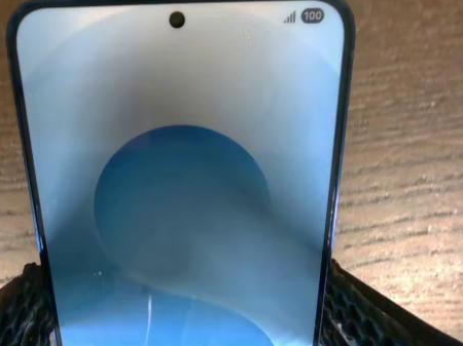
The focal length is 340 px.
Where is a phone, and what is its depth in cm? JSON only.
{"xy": [182, 87], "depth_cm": 7.5}
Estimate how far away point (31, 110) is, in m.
0.077
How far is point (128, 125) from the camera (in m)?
0.078
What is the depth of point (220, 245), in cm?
8.7
